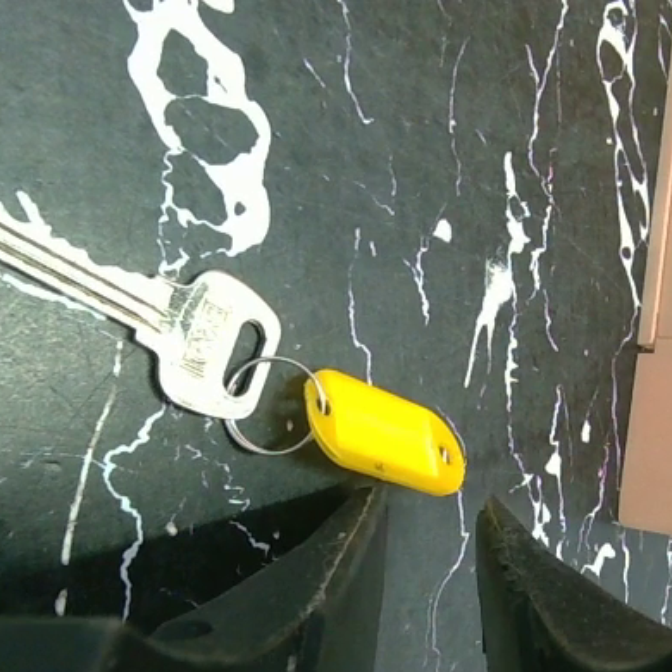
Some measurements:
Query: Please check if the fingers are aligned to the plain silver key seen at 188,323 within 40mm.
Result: No
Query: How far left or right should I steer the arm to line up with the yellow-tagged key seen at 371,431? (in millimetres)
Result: Left: 11mm
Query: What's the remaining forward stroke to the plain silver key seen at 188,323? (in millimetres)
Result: 5mm
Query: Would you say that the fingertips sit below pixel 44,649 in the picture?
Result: No
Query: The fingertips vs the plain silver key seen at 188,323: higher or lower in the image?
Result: Lower
